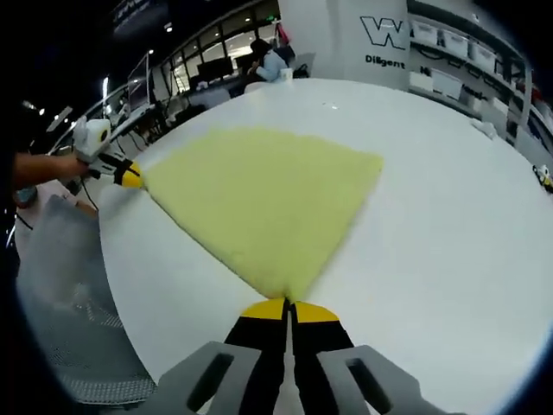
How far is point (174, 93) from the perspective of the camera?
13.376 ft

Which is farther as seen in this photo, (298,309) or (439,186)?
(439,186)

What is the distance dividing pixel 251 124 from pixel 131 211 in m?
0.308

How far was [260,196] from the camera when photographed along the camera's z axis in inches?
7.70

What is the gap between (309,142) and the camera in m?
0.267

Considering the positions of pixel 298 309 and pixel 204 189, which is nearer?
pixel 298 309

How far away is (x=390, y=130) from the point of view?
11.48 inches

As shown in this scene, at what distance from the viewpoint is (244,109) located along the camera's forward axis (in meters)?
0.493

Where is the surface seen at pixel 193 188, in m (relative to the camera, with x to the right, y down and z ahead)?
(-0.130, -0.039, 0.232)

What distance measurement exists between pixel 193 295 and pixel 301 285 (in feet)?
0.311

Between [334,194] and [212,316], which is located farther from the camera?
[334,194]

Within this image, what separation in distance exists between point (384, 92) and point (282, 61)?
165.5 cm

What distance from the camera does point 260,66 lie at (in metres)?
1.538

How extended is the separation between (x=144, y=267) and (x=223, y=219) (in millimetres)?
115

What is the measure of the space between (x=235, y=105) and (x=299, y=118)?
0.353 metres

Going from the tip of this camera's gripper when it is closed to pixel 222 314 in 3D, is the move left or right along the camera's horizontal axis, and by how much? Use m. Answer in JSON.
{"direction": "left", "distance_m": 0.062}

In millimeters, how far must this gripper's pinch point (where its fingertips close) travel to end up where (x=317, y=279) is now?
16

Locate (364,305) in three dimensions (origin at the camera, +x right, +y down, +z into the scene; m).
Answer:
(0.057, 0.066, 0.115)

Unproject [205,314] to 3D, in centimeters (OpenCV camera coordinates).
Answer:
(-6.7, 8.0, 12.4)

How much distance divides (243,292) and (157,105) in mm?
868

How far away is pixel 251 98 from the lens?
593mm

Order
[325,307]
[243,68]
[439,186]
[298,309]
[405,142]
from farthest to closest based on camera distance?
[243,68] → [405,142] → [439,186] → [325,307] → [298,309]

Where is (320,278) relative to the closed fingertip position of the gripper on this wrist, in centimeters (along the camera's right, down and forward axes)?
(1.5, -0.7, 0.7)

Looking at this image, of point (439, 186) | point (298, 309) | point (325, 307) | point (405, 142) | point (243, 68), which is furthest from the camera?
point (243, 68)

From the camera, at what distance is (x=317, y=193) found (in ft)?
0.612

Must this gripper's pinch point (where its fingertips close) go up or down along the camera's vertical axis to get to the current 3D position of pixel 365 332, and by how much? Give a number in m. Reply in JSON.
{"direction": "down", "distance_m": 0.026}

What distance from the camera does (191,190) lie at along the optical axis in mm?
232
